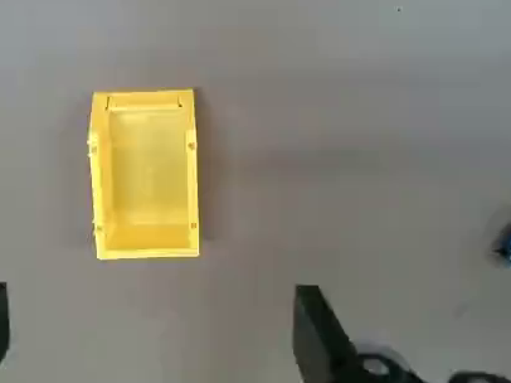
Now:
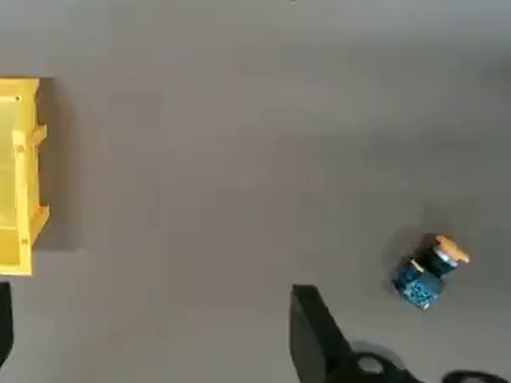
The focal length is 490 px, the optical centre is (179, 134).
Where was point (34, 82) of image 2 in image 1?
[190, 92]
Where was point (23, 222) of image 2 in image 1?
[193, 208]
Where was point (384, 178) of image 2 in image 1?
[484, 158]
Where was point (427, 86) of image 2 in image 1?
out of view
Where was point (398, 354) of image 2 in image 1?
[506, 319]
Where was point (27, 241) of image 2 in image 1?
[196, 225]
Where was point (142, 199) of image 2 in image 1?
[277, 189]
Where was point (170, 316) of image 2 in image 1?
hidden
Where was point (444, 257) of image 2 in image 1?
out of view
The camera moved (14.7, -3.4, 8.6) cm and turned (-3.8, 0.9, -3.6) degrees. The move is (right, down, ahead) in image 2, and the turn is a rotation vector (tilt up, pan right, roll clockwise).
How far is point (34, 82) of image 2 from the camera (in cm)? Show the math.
Match in image 1: (190, 92)
Lens distortion: small
Without the rotation = (190, 92) rotated by (3.8, -0.9, 3.6) degrees = (186, 60)
Disparity in x = 186 - 34 = 152 px
Pixels from centre = 186 - 179 = 7 px
Depth = (focal length * move right - pixels from centre * move ahead) / disparity = (490 * 14.7 - 7 * 8.6) / 152 = (7203 - 60.2) / 152 = 7142.8 / 152 = 47.0 cm
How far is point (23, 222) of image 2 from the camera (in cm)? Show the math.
Match in image 1: (193, 208)
Lens distortion: small
Without the rotation = (193, 208) rotated by (3.8, -0.9, 3.6) degrees = (182, 176)
Disparity in x = 182 - 23 = 159 px
Pixels from centre = 182 - 179 = 3 px
Depth = (focal length * move right - pixels from centre * move ahead) / disparity = (490 * 14.7 - 3 * 8.6) / 159 = (7203 - 25.8) / 159 = 7177.2 / 159 = 45.1 cm
